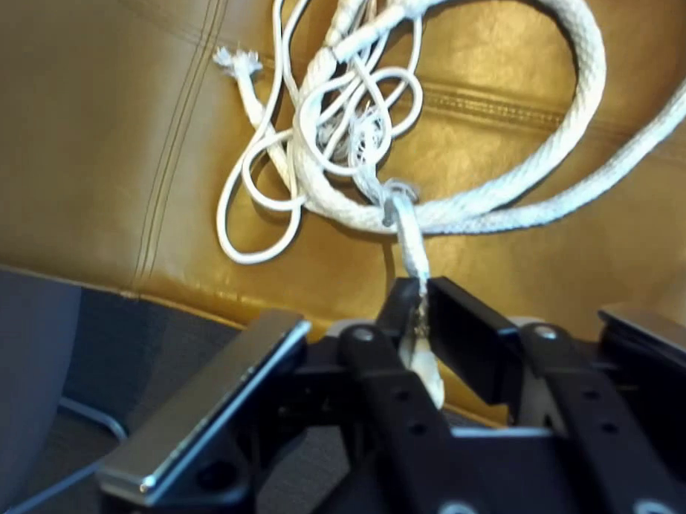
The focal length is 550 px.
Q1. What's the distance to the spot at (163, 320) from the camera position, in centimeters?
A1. 125.0cm or so.

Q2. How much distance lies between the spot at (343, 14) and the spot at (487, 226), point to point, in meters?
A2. That's roughly 0.191m.

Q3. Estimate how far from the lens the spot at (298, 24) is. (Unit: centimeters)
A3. 43.2cm or so.

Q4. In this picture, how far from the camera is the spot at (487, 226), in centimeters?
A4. About 39.4cm from the camera.

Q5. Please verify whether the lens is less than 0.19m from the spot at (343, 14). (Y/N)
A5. N.

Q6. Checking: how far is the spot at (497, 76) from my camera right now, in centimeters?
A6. I'd estimate 40.6cm.

